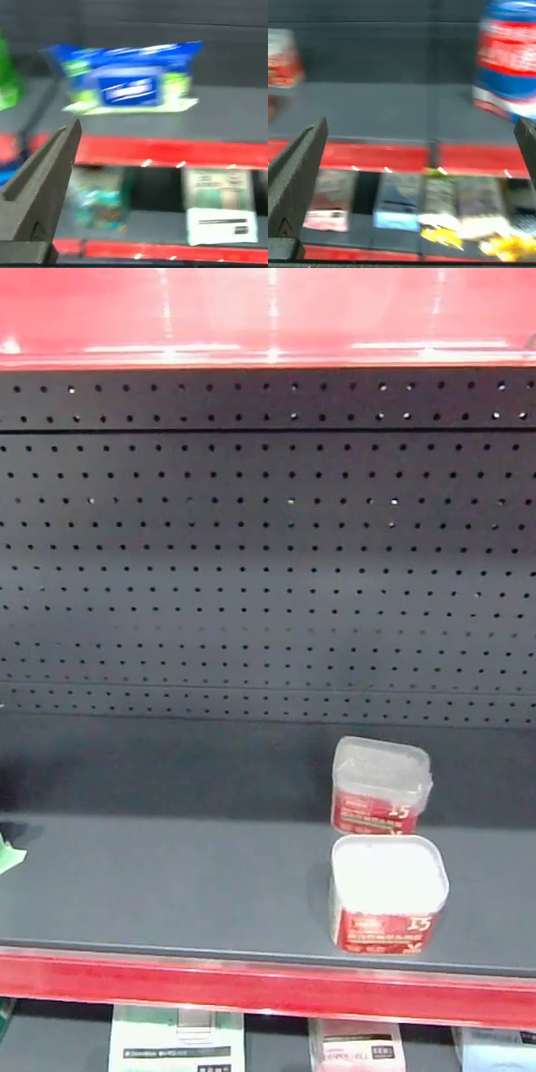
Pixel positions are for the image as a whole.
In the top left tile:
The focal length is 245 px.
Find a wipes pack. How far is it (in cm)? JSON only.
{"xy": [125, 74], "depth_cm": 33.3}
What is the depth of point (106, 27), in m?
0.540
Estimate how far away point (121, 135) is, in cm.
35.6
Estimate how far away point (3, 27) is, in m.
0.548
